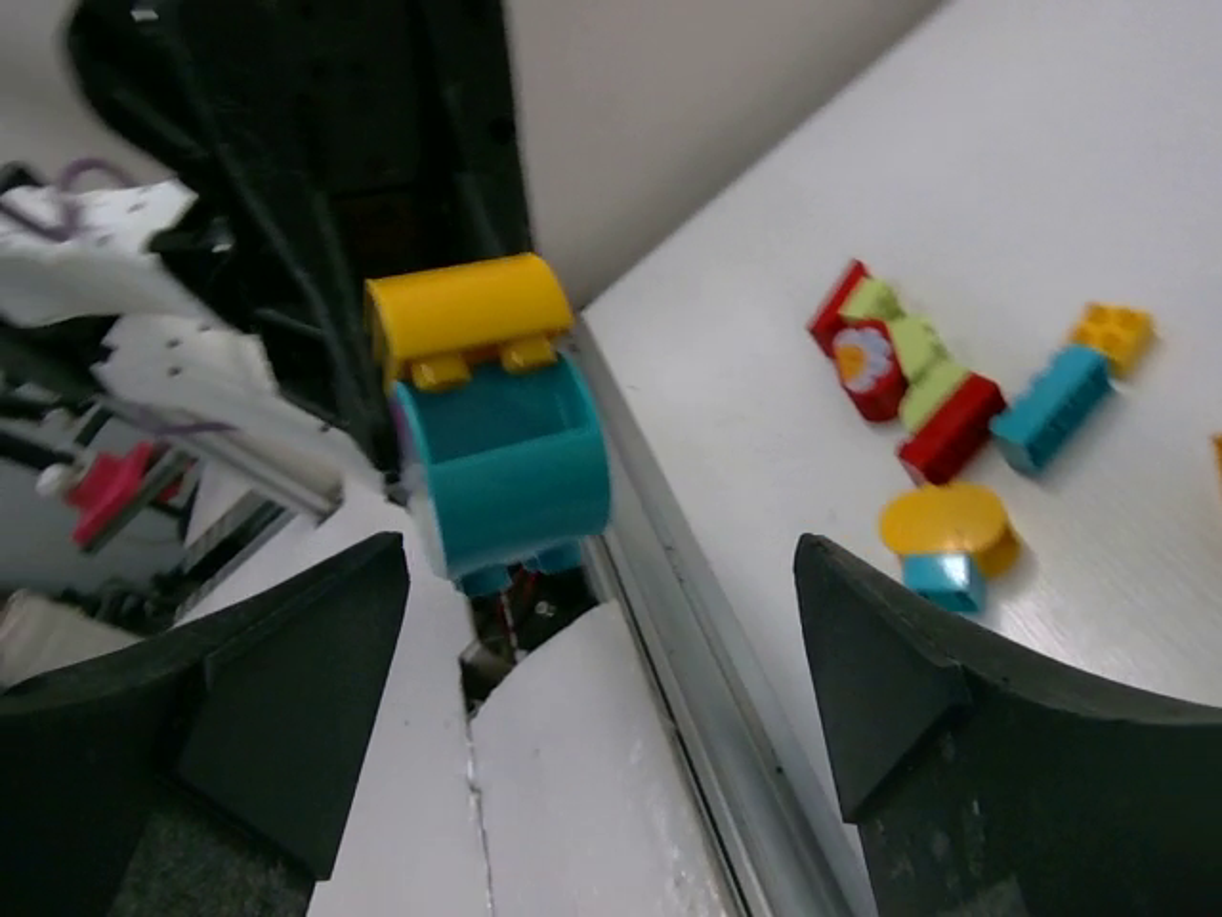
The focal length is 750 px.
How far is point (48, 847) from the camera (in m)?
0.060
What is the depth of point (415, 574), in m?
0.690
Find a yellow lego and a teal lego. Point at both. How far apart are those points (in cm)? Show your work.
Yellow lego: pixel (1117, 333), depth ≈ 38.8 cm
Teal lego: pixel (503, 449), depth ≈ 13.2 cm
Difference in the image plane ≈ 28.5 cm
Depth difference = 38.8 - 13.2 = 25.6 cm
Total distance = √(difference in the image plane² + depth difference²) = √(28.5² + 25.6²) = 38.3 cm
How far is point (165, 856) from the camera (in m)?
0.072
